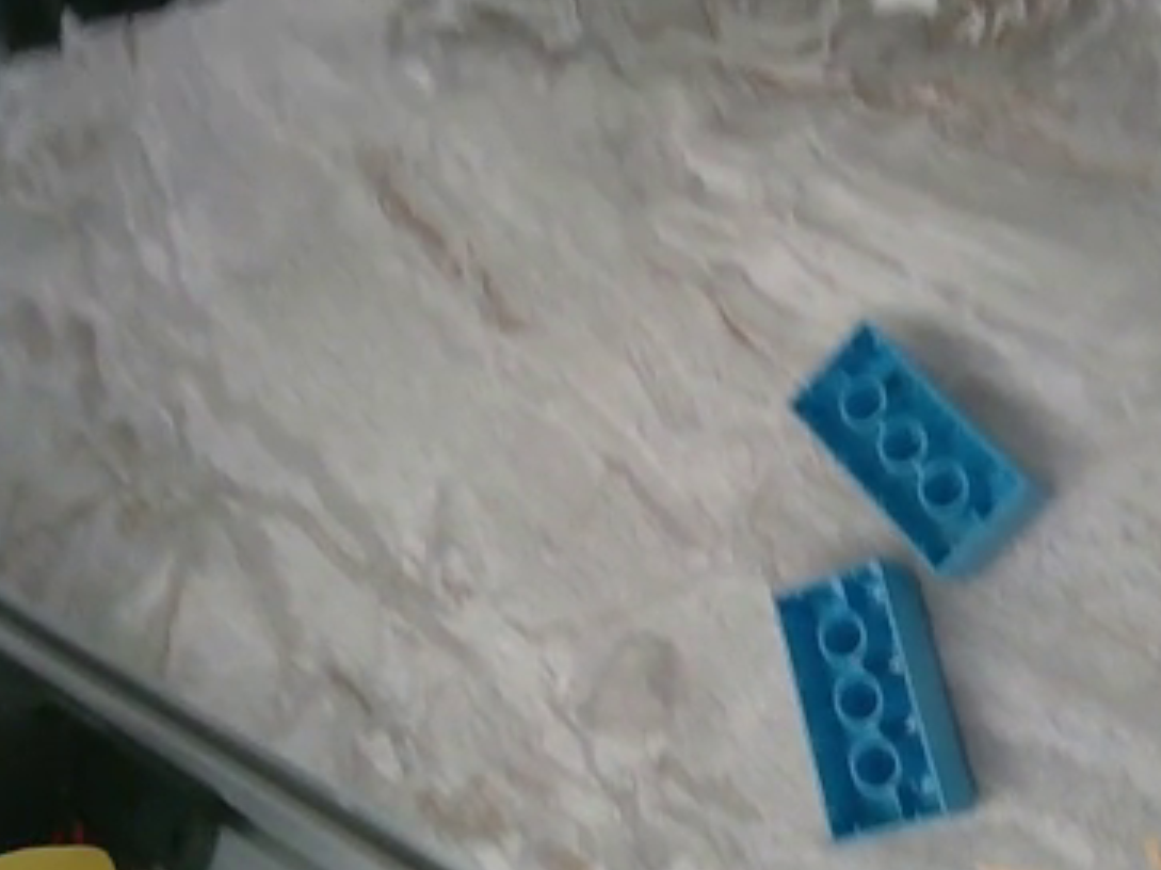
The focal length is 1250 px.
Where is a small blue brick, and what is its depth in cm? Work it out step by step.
Position in the image: (868, 679)
Edges: (842, 572), (905, 824)
Apparent span = sqrt((905 - 842)^2 + (824 - 572)^2) = 260 px
True span: about 6.2 cm
Depth = focal length * true span / apparent span = 1250 * 6.2 / 260 = 29.8 cm
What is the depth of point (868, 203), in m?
0.359
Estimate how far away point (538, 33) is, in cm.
44.4
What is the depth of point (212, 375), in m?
0.503
